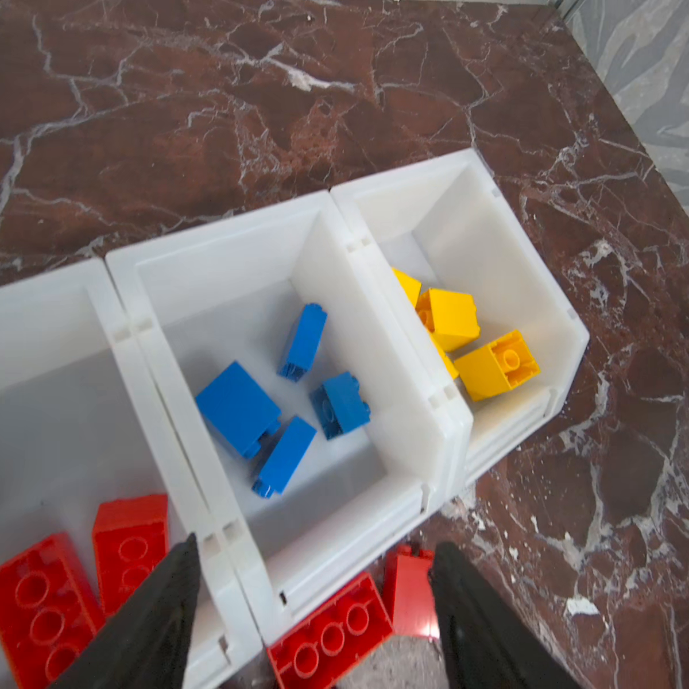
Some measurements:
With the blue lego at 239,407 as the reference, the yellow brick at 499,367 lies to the right in the picture.
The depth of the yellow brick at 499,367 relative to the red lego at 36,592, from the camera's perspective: farther.
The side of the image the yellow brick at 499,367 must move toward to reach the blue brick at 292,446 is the left.
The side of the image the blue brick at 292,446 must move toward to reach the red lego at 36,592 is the left.
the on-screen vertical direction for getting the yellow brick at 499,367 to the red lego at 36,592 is down
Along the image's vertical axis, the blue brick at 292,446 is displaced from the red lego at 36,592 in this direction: up.
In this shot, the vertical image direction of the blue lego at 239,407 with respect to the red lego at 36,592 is up.
